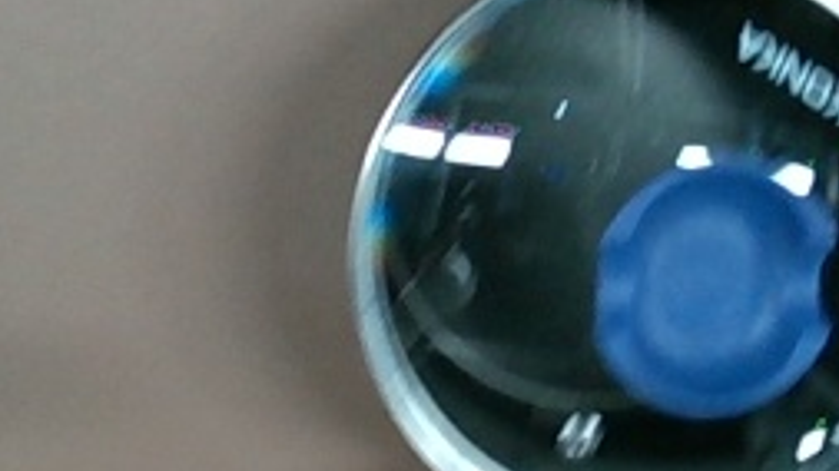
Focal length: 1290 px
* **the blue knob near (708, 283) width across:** 5.3 centimeters
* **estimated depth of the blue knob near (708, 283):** 30.3 centimeters
